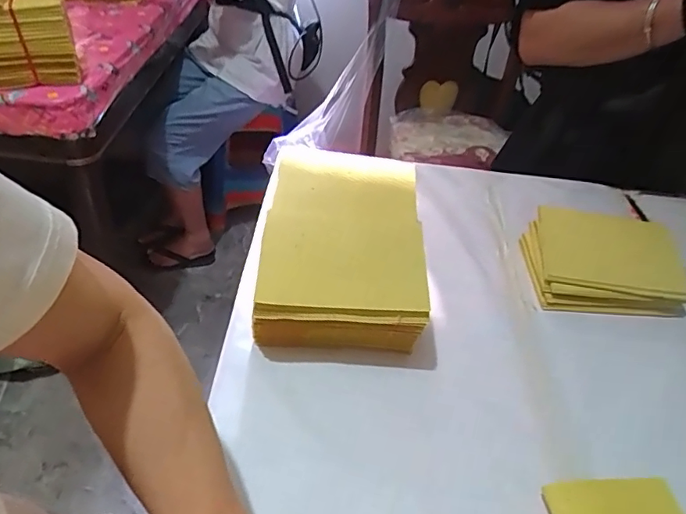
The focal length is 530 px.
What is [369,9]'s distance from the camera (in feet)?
4.364

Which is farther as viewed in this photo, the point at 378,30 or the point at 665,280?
the point at 378,30

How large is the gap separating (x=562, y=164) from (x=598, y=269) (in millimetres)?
546

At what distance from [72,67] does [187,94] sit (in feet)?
1.840

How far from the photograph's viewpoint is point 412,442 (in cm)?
51.4

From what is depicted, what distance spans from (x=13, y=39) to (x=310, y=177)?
763 mm

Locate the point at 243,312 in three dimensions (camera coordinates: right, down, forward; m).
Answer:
(-0.100, 0.056, 0.530)

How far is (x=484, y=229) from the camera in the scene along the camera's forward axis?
0.702 metres

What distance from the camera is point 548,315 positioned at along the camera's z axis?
607 mm

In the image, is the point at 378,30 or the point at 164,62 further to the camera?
the point at 164,62

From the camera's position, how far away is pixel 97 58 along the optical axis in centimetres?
120.0

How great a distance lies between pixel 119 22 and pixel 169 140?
34.1cm

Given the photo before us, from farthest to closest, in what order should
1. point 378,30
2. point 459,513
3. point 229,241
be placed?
point 229,241
point 378,30
point 459,513

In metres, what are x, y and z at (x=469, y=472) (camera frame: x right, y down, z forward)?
(0.117, 0.201, 0.489)

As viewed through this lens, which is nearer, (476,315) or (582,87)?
(476,315)

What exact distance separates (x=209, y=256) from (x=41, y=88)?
0.990 m

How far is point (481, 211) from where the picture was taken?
2.376ft

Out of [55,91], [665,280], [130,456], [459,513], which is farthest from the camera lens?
[55,91]

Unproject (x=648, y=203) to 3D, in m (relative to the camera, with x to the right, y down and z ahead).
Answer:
(0.466, -0.082, 0.803)

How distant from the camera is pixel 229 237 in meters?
2.069

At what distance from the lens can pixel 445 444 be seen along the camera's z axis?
505 mm

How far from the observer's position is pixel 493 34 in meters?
1.408

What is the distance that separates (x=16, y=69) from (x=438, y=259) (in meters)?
0.924
